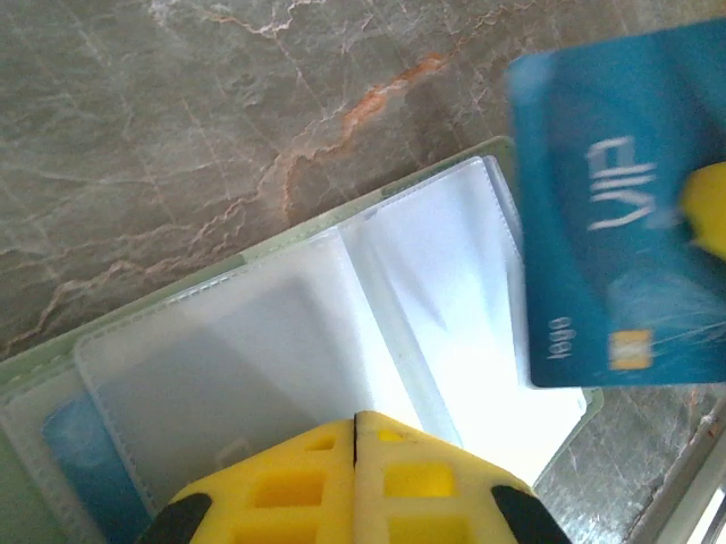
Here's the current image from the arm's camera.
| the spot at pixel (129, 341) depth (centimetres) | 8 |
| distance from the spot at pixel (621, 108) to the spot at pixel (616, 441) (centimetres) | 14 |
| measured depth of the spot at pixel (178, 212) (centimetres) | 9 |
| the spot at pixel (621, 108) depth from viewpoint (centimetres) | 10 |
